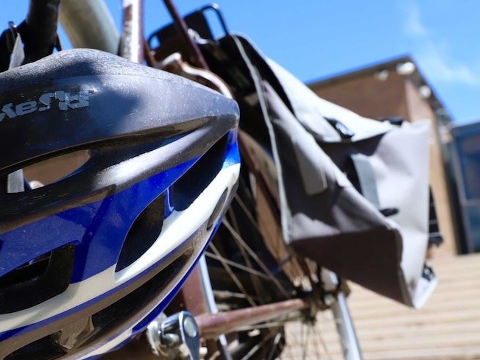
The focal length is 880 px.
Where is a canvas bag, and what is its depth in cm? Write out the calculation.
Location: (336, 176)
Edges: (221, 39), (431, 291)
Size in the image = √((431 - 221)² + (291 - 39)²) = 328 px
Actual size ≈ 43.0 cm
Depth = focal length · actual size / size in the image = 880 · 43.0 / 328 = 115.4 cm
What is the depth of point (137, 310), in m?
0.759
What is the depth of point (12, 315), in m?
0.701
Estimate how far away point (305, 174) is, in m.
1.095
